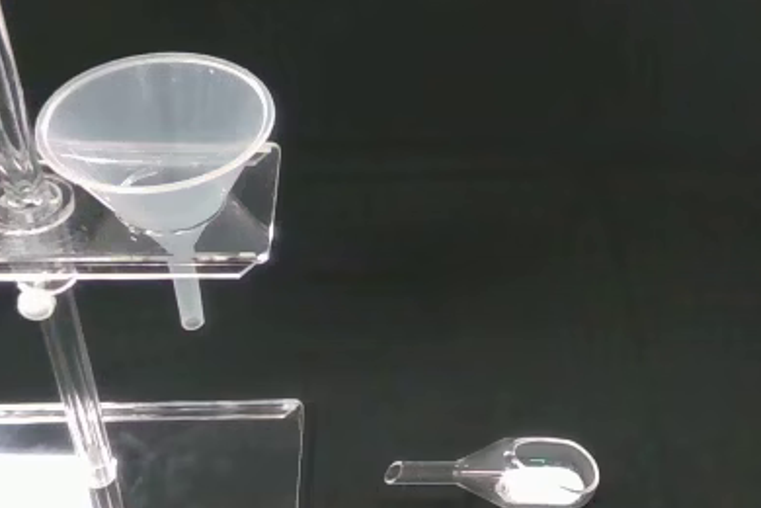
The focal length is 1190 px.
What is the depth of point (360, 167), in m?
0.798
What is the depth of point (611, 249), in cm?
74.0
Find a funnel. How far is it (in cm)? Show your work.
Location: (159, 141)
Edge pixels: (117, 218), (267, 90)
Span in the image = sqrt((267 - 117)**2 + (218 - 90)**2) = 197 px
Physical span ~ 7.5 cm
Distance from the camera = focal length * physical span / span in the image = 1190 * 7.5 / 197 = 45.3 cm
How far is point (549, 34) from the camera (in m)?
0.926
